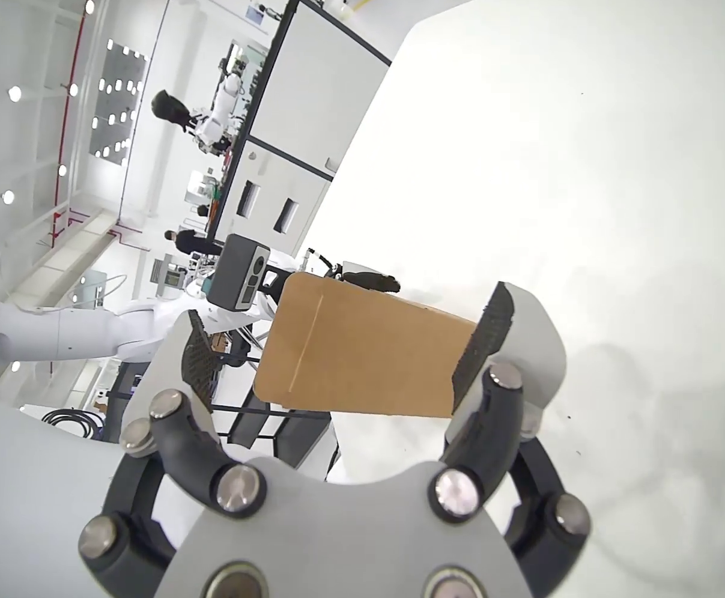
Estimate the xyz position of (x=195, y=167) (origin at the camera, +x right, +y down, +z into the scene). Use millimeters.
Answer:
(-3102, -2424, 5053)

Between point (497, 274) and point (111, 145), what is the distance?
6950 mm

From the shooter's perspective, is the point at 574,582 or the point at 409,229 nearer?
the point at 574,582

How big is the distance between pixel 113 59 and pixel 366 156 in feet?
21.393

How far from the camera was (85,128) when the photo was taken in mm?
4378

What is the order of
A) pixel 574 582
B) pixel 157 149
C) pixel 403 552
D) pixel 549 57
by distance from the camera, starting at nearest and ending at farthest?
pixel 403 552, pixel 574 582, pixel 549 57, pixel 157 149

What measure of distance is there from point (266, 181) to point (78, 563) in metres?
0.907

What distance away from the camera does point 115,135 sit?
181.90 inches

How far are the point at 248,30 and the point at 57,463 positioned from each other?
21.168 feet

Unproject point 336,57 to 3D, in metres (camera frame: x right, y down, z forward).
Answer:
(-0.076, -0.669, 0.753)

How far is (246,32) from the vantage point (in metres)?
4.418

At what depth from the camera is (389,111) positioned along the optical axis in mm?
520

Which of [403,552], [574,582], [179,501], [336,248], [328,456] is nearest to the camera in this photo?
[403,552]

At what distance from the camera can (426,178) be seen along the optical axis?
1.229 feet

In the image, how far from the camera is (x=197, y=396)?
84 millimetres

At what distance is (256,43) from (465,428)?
256.79 inches

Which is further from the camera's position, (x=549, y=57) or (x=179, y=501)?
(x=179, y=501)

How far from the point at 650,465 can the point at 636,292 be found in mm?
96

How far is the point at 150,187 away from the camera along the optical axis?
5.077m

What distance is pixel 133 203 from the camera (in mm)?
5135

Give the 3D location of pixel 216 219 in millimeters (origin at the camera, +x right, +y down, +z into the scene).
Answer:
(-484, -259, 914)

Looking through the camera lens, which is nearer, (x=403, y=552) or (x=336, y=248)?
(x=403, y=552)

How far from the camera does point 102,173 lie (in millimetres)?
4838
